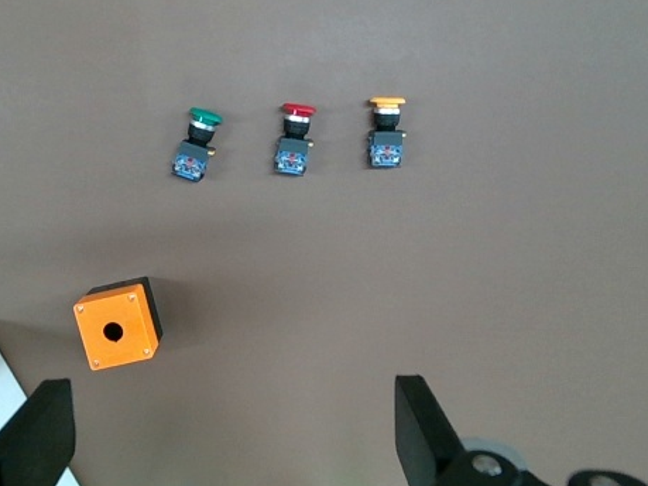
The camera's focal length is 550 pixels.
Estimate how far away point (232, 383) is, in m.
0.668
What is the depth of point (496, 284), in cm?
65.4
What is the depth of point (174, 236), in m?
0.647
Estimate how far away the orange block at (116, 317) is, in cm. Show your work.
Actual span ≈ 8.7 cm
Endpoints: (108, 285), (129, 361)
Span in the image = √((129 − 108)² + (361 − 285)²) = 79 px
Distance from the camera = focal length × actual span / span in the image = 550 × 8.7 / 79 = 60.6 cm
